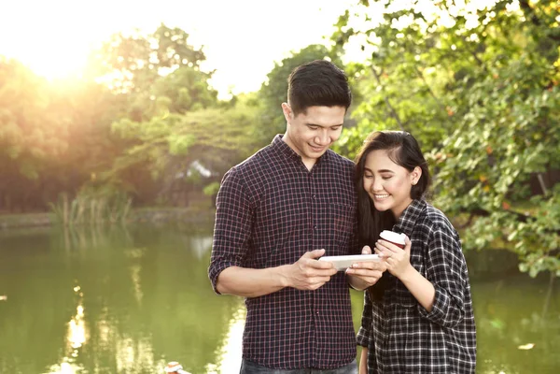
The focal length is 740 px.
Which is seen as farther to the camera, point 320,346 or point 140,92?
point 140,92

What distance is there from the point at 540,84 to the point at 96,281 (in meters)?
6.64

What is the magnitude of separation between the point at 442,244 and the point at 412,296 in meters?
0.16

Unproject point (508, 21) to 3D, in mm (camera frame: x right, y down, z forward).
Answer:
(1604, -1158, 5230)

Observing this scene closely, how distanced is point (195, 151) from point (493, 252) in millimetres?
13120

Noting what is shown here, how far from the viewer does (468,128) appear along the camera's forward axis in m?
7.71

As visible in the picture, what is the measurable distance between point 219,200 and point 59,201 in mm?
22810

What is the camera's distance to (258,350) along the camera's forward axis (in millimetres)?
1922

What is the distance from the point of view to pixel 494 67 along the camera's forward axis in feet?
24.4

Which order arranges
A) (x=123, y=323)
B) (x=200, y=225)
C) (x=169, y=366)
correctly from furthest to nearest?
1. (x=200, y=225)
2. (x=123, y=323)
3. (x=169, y=366)

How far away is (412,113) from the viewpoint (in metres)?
8.67

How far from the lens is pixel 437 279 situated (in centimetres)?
185

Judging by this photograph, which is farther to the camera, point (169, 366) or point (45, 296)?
point (45, 296)

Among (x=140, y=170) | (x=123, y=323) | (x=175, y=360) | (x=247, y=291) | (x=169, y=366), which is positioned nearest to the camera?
(x=247, y=291)

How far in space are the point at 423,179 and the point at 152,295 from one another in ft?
25.6

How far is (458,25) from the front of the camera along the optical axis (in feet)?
20.5

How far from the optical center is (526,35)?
6.74 meters

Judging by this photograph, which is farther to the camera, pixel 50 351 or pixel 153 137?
pixel 153 137

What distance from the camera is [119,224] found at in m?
21.5

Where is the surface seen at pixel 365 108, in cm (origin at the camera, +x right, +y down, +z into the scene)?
(96, -87, 835)

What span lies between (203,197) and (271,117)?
16.9 feet

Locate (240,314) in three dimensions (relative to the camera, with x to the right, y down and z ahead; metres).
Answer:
(-0.43, 1.38, 8.07)

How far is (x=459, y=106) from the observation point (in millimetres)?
8078
